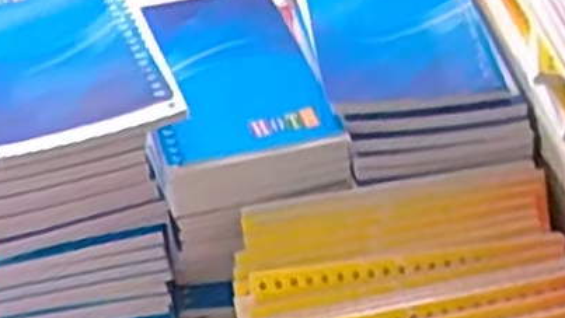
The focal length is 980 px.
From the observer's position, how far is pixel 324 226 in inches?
16.62

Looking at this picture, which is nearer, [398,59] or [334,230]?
[334,230]

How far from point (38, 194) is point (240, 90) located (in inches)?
4.09

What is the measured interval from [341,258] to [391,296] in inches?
1.05

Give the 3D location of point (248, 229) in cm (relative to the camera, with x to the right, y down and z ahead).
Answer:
(-1.5, 3.1, 42.8)

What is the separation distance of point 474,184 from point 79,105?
0.176m

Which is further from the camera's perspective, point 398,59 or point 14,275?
point 398,59

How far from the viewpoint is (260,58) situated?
0.473 metres

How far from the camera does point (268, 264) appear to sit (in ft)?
1.324

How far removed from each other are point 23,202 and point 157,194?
5.9cm

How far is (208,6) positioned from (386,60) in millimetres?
99

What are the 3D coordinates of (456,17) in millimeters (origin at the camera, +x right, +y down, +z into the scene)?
(83, -68, 485)

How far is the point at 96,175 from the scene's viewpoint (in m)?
0.425

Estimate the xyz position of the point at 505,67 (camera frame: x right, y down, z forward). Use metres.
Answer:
(0.101, -0.041, 0.462)

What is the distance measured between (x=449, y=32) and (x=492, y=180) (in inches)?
3.16

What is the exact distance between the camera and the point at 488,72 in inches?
17.96

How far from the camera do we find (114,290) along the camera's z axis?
448 mm

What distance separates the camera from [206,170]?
0.425 meters

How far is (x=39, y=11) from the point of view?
472 mm

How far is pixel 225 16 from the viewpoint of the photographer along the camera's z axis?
1.651 ft
